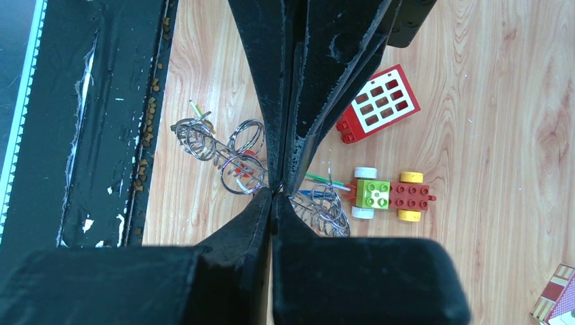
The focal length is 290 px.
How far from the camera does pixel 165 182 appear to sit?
0.338 meters

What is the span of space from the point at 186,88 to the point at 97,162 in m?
0.131

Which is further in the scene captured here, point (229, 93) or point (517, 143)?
point (517, 143)

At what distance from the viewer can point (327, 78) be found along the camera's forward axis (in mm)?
87

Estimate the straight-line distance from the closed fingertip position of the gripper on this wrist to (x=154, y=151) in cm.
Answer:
24.4

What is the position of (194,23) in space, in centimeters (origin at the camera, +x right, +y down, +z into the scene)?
(-10.9, -16.7, 35.1)

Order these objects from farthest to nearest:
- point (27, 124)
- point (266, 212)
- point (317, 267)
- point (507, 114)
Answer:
1. point (507, 114)
2. point (27, 124)
3. point (266, 212)
4. point (317, 267)

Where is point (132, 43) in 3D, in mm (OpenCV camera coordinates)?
(-178, -137, 337)

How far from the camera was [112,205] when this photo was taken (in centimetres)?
32.9

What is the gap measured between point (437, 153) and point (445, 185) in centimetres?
4.6

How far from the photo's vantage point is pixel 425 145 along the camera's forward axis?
39.6 centimetres

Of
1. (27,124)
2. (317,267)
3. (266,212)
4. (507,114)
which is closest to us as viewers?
(317,267)

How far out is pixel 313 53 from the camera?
0.083m

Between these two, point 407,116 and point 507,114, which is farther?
point 507,114

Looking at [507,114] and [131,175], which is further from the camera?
[507,114]

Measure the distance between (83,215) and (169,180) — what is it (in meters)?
0.099

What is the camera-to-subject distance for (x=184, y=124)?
1.127ft

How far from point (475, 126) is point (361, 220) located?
216mm

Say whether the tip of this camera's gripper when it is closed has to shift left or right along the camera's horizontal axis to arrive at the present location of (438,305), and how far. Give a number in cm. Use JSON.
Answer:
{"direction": "right", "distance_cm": 2.2}

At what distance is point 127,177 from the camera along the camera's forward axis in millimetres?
333

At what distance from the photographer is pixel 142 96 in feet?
1.112

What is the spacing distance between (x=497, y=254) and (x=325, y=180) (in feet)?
0.904

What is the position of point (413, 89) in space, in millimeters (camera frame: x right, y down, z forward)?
(176, -98, 395)

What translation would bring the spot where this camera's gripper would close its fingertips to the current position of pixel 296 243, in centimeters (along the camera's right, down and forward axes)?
(0.7, -0.8, -11.5)

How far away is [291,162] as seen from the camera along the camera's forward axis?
12.0 cm

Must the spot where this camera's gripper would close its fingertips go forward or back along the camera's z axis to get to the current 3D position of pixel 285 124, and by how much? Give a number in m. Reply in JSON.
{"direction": "back", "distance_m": 0.041}

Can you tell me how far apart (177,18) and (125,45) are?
0.069 metres
